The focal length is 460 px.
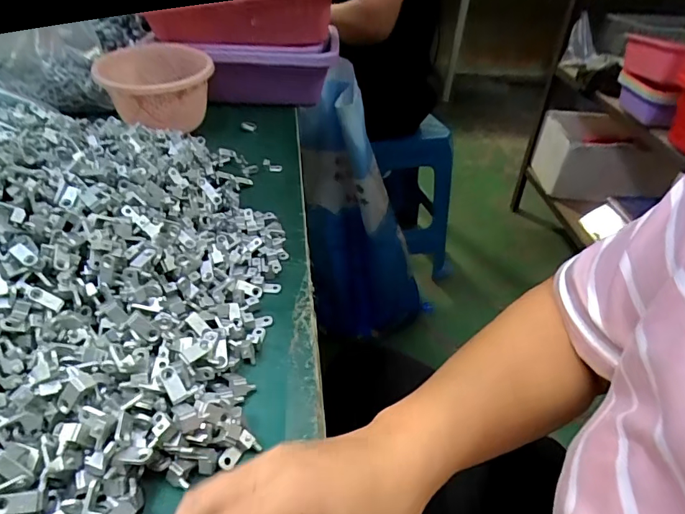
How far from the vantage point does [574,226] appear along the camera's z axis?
4.900 feet

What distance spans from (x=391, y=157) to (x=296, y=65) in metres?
0.55

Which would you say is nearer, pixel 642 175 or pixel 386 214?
pixel 386 214

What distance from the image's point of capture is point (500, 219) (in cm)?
158.3

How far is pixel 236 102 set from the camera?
2.456ft

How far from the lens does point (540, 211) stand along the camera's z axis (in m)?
1.71

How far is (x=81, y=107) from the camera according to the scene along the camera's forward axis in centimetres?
69.5

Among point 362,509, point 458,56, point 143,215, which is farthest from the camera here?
point 458,56

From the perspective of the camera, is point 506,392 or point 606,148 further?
point 606,148

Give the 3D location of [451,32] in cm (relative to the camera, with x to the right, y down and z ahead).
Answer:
(40.5, -83.3, 171.9)

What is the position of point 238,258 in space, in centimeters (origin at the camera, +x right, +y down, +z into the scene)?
(-9.6, 0.1, 42.6)

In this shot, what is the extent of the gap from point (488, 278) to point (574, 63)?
670 millimetres

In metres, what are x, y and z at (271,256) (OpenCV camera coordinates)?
(-0.067, -0.001, 0.439)

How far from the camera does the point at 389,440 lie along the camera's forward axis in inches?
9.51

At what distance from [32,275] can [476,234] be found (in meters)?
1.38

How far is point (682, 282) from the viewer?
7.91 inches

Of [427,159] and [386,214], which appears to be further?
[427,159]

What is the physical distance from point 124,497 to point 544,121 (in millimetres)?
1468

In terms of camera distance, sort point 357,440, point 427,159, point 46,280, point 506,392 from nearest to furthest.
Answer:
point 357,440
point 506,392
point 46,280
point 427,159

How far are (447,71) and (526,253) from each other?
0.85 m

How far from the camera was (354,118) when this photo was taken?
0.87 m

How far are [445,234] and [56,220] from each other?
4.065 ft

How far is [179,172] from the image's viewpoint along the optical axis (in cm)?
47.3
